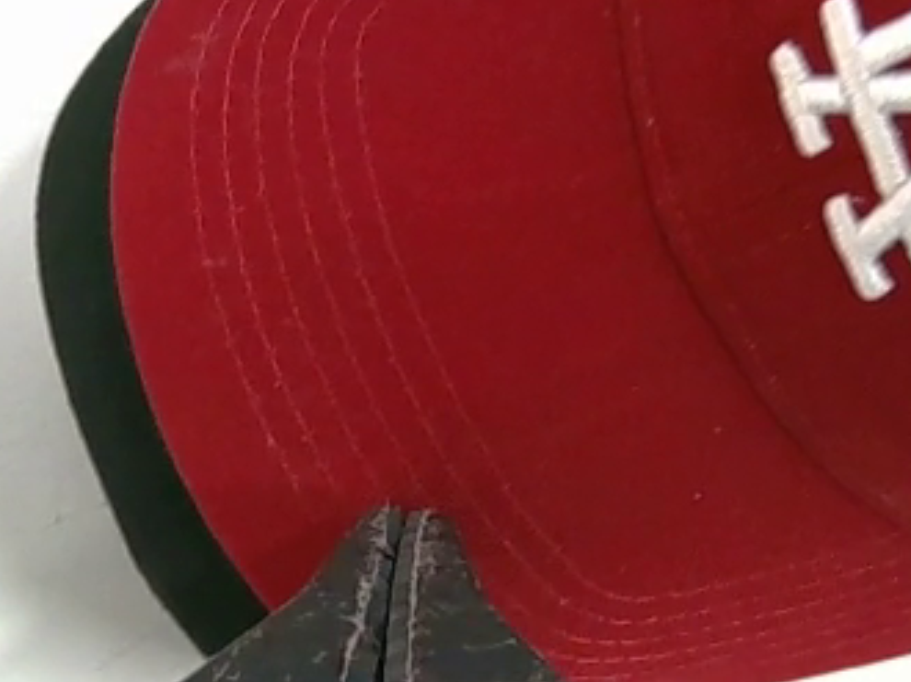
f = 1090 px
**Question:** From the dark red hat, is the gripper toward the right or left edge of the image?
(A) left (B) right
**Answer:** A

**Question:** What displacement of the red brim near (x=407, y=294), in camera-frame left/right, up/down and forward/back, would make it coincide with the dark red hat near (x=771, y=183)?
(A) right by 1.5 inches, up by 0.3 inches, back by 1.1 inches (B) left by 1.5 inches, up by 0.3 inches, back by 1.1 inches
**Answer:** A

